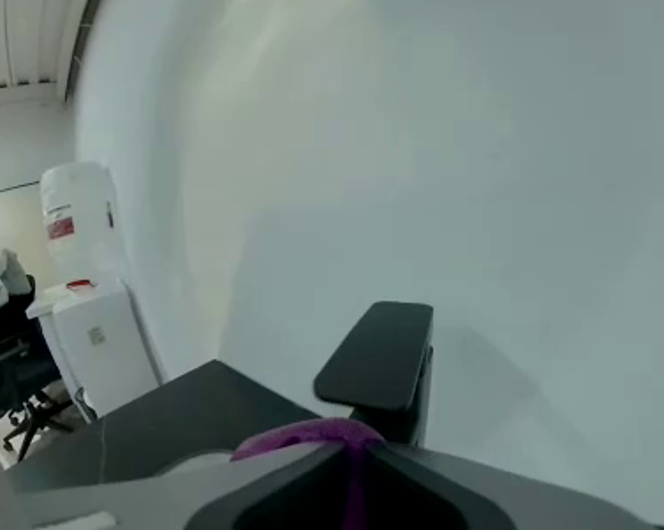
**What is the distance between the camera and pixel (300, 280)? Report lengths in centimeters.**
About 27.7 cm.

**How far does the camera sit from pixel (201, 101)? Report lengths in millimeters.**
Maybe 352 mm.

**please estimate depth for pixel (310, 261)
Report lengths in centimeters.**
26.3 cm or so.

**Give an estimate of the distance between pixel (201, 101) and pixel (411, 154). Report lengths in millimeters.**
I get 336 mm.

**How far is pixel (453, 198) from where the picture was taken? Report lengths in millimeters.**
It's 167 mm away.

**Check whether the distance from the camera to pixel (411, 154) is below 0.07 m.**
no

